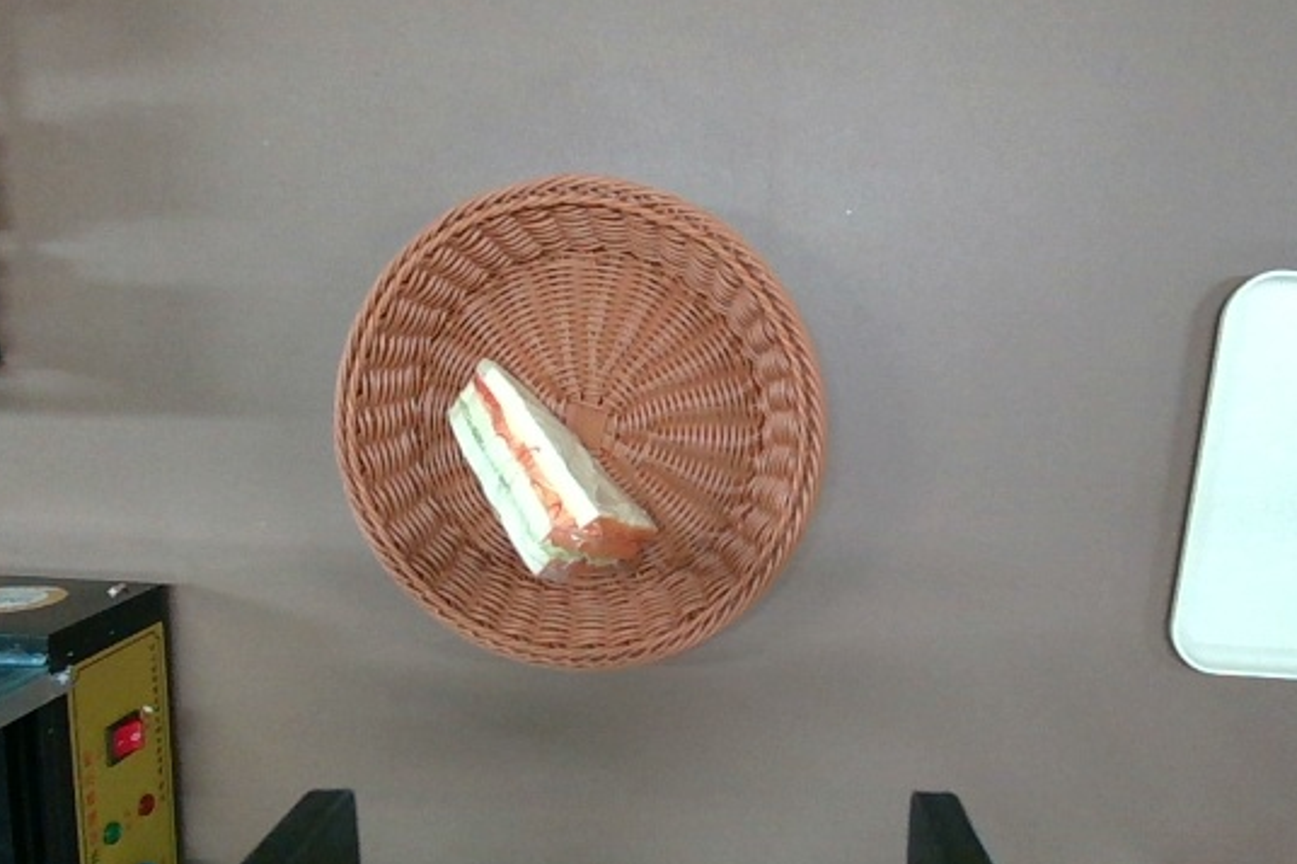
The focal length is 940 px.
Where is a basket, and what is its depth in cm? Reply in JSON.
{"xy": [729, 323], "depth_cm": 58.3}
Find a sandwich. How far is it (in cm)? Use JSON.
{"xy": [545, 475], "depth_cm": 51.3}
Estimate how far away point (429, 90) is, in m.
0.576
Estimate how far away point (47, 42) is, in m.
0.572
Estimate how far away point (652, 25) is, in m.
0.569
